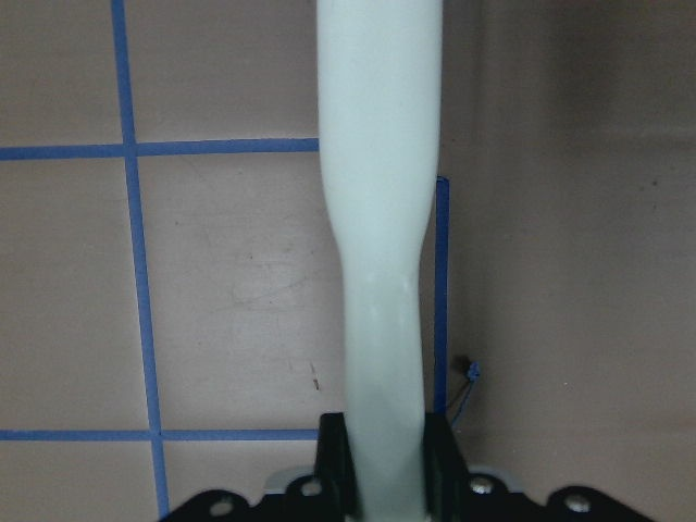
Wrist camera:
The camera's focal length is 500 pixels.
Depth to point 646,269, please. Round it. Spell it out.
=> forty centimetres
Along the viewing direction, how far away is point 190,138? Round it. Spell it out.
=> thirty-nine centimetres
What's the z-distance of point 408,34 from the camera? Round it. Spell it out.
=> thirteen centimetres
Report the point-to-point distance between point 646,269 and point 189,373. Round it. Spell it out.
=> thirty-eight centimetres
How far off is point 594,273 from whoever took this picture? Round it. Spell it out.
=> forty centimetres
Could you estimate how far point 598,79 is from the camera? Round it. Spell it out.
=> thirty-seven centimetres
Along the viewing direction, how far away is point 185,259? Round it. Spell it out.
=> forty centimetres
